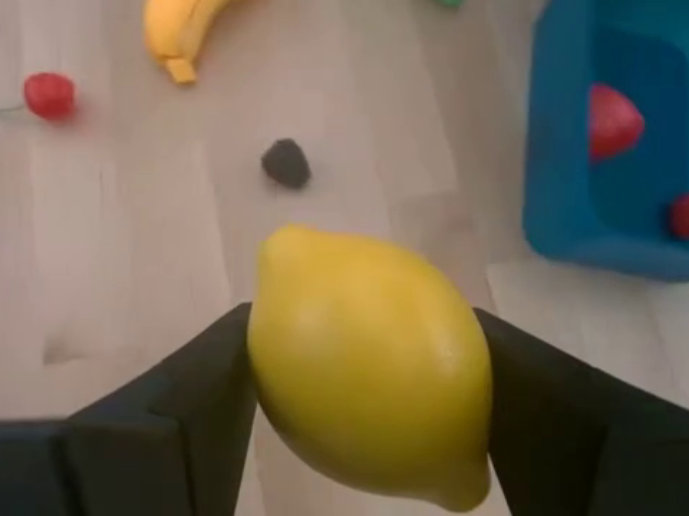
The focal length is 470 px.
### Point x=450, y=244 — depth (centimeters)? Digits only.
26.9

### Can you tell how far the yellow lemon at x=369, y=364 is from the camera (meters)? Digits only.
0.075

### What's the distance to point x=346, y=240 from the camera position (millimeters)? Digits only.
90

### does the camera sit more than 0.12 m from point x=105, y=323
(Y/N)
Y

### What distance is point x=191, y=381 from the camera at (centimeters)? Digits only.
6.5

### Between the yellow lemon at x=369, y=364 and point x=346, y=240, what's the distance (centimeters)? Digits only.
2.6

